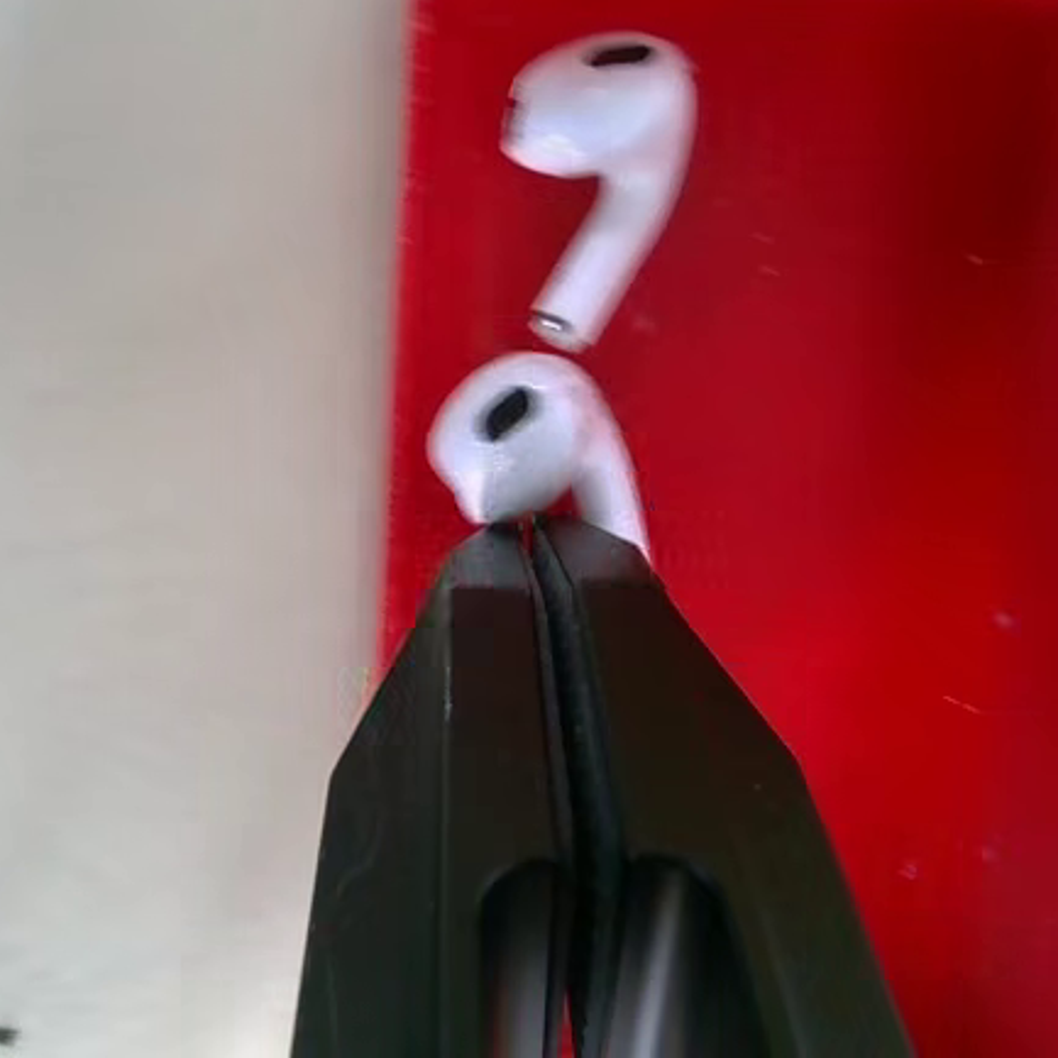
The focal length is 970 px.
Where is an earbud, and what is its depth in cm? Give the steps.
Location: (604, 103)
Edges: (599, 37), (599, 333)
Span in pixels = 333 − 37 = 296 px
True span ≈ 3.3 cm
Depth = focal length × true span ÷ span in pixels = 970 × 3.3 ÷ 296 = 10.8 cm
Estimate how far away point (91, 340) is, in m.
0.114
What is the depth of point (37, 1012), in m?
0.115
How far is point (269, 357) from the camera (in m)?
0.115
